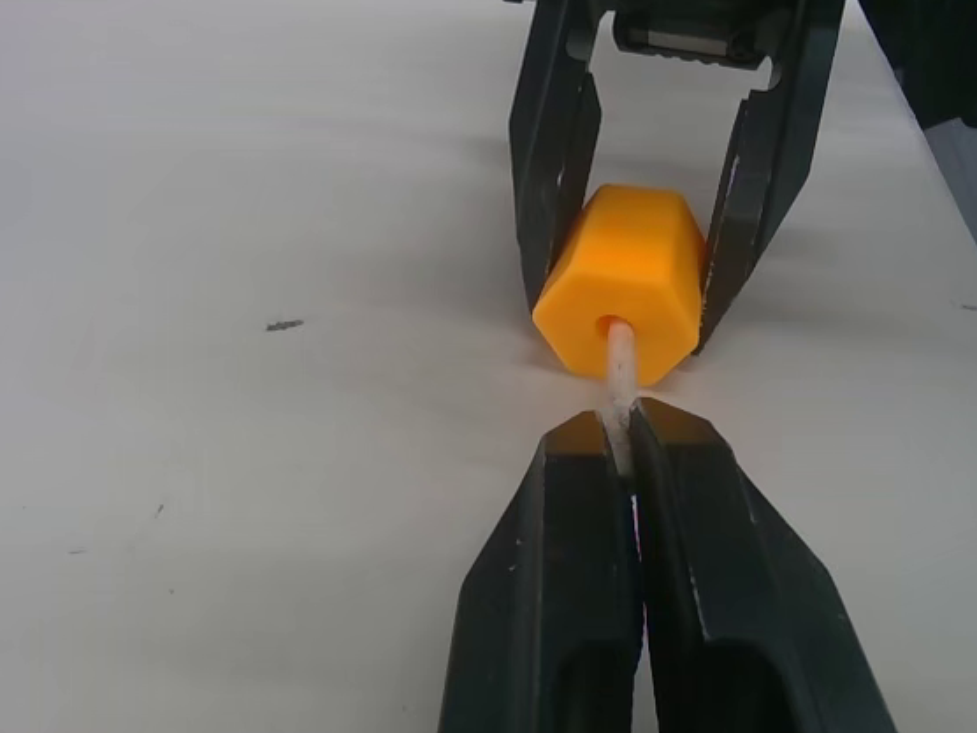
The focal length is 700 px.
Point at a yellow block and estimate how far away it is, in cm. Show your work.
Position in the image: (629, 268)
Opposite edges: (550, 277), (699, 291)
Span in the image = sqrt((699 - 550)^2 + (291 - 277)^2) = 150 px
Actual span ≈ 2.9 cm
Distance from the camera = focal length * actual span / span in the image = 700 * 2.9 / 150 = 13.5 cm
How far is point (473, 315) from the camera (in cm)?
15.6
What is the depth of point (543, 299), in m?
0.13
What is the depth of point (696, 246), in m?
0.14
